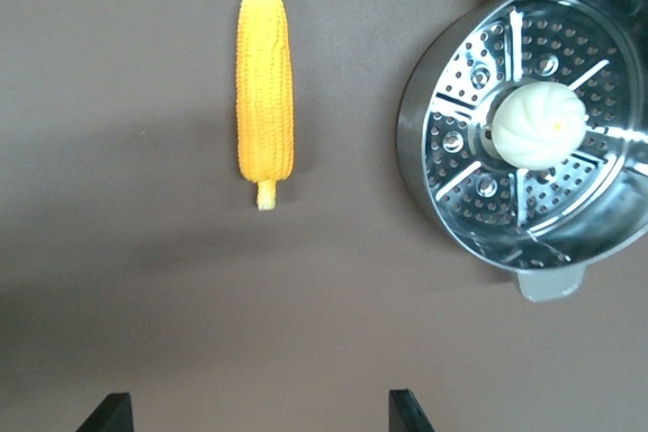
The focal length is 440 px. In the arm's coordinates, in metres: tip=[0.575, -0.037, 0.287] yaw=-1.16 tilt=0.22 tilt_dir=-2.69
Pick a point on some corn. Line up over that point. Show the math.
Corn: pixel (263, 74)
Going straight down, the gripper lands at: (274, 203)
Offset right in the image ~ -0.005 m
Offset up in the image ~ 0.120 m
Image right, in the arm's axes = (cos(yaw), sin(yaw)) = (cos(-1.16), sin(-1.16)) = (0.399, -0.917)
Image up, in the arm's axes = (-sin(yaw), cos(yaw)) = (0.917, 0.399)
Move = offset right * image right + offset up * image up = -0.005 * (0.399, -0.917) + 0.120 * (0.917, 0.399) = (0.108, 0.052) m
New position = tip + move = (0.575, -0.037) + (0.108, 0.052) = (0.683, 0.015) m
Distance to move = sqrt(0.108**2 + 0.052**2) = 0.120 m
Lined up before moving (within 0.02 m)? 0.120 >= 0.02, so no
